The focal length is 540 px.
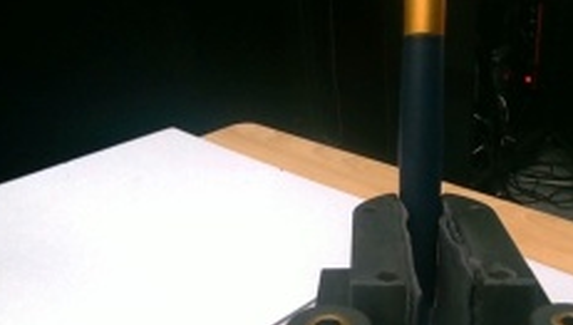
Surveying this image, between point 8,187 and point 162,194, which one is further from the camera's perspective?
point 8,187

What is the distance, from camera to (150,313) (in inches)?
13.63

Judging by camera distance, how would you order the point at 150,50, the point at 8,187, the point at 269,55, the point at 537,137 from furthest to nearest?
the point at 537,137 > the point at 269,55 > the point at 150,50 > the point at 8,187

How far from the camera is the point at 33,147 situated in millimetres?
1014

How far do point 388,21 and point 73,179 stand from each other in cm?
120.3

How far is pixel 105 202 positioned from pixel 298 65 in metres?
1.01

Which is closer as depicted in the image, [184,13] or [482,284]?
[482,284]

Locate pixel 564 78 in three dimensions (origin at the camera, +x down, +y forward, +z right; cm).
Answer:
(-29.1, 173.4, 94.1)

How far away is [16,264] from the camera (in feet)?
1.39

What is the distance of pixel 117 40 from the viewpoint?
1.10m

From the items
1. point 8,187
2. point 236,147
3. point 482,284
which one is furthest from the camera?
point 236,147

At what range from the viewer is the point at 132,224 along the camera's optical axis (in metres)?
0.46

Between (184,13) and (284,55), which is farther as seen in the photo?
(284,55)

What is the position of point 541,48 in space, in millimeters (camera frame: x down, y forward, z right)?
(-407, 1824, 901)

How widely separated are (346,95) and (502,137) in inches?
23.49

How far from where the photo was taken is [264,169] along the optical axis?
20.73 inches

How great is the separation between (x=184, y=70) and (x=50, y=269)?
857 mm

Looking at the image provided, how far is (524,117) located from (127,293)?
5.836 ft

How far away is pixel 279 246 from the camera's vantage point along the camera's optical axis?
399 mm

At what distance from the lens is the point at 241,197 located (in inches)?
18.83

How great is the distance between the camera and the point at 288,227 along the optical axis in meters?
0.42

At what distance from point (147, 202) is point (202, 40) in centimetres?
81.2

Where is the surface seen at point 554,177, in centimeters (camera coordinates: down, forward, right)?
(4.8, 177.9, 94.0)
